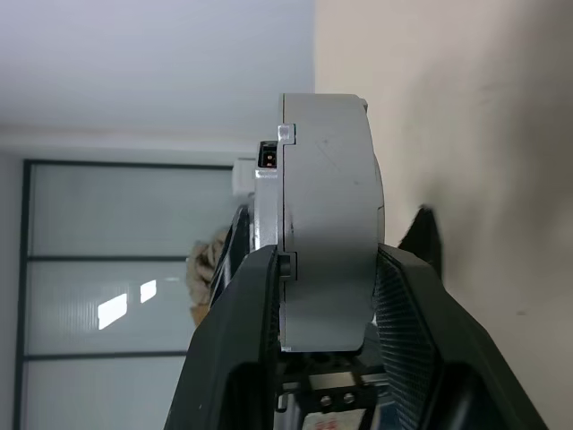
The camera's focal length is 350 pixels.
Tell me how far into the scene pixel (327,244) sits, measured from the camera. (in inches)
3.6
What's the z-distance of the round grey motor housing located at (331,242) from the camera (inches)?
3.6
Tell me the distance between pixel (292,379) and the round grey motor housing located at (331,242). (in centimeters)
7.2
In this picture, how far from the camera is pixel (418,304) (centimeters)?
6.9
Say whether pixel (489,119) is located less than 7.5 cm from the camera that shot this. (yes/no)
no
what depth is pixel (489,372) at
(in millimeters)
60
